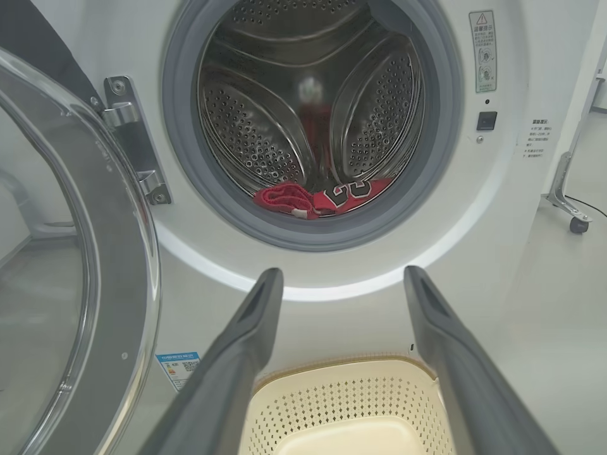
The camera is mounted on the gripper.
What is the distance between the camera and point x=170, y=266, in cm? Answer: ~39.3 cm
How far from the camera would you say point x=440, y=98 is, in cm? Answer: ~30.9 cm
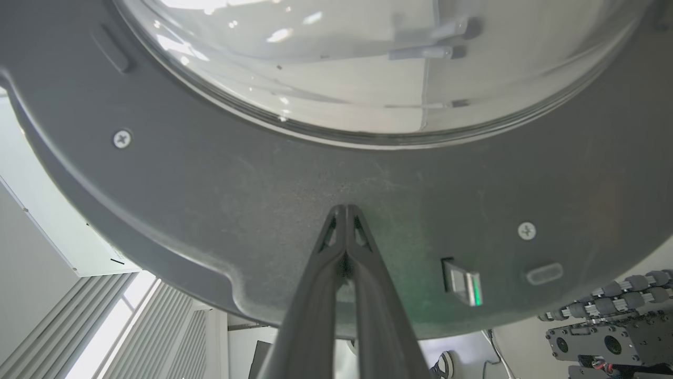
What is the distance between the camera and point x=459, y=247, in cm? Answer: ~12.1 cm
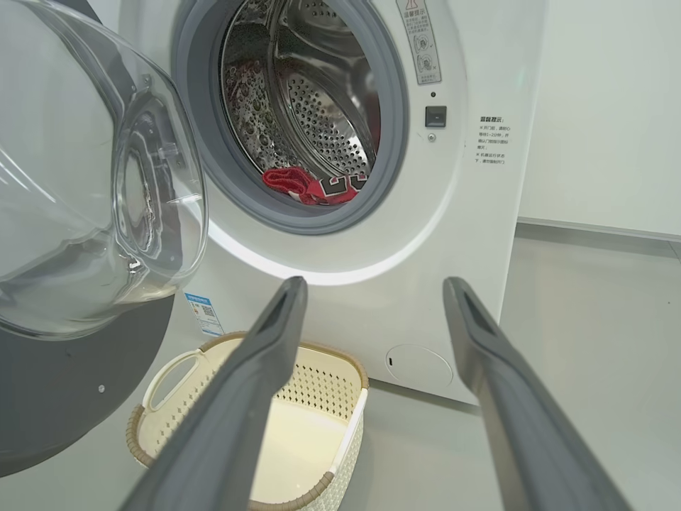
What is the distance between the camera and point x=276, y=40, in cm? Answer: ~70.1 cm
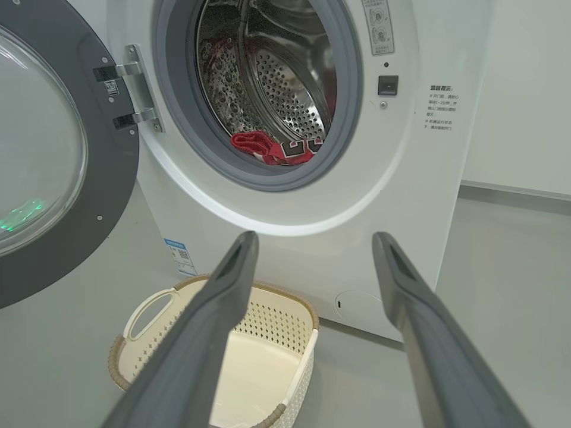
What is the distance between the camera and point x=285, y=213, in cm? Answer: ~48.5 cm
